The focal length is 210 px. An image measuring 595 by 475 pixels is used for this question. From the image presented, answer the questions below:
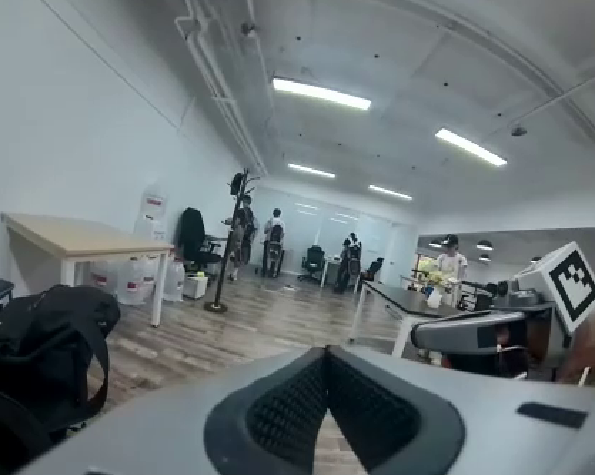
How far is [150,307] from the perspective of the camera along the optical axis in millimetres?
1999

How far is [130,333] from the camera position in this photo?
57.66 inches

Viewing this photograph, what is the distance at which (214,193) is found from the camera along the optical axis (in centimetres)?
441.6

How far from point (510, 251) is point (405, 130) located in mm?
4359

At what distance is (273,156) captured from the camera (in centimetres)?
595.3

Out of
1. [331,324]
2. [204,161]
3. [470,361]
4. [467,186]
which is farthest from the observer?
[467,186]

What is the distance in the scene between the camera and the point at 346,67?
2624 mm

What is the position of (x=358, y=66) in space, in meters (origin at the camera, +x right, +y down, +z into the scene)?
(0.827, -2.475, 2.520)

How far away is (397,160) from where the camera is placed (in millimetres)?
4878

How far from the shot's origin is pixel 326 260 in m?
5.674

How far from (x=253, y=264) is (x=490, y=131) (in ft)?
18.985

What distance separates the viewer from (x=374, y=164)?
18.179 ft

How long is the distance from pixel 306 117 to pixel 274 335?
13.716ft

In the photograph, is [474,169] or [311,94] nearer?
[311,94]

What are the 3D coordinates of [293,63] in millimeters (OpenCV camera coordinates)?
(-122, -2689, 2796)

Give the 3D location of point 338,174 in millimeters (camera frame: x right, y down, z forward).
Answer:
(1162, -1799, 5896)

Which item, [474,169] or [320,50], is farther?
[474,169]

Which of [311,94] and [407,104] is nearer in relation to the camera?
[311,94]

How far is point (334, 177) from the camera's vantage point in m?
5.894

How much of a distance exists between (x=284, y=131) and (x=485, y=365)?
5676 millimetres

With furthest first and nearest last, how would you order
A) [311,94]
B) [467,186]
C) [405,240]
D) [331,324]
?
[405,240], [467,186], [331,324], [311,94]

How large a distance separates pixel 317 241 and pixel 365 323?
299.0 cm

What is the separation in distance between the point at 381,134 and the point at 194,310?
4.562m
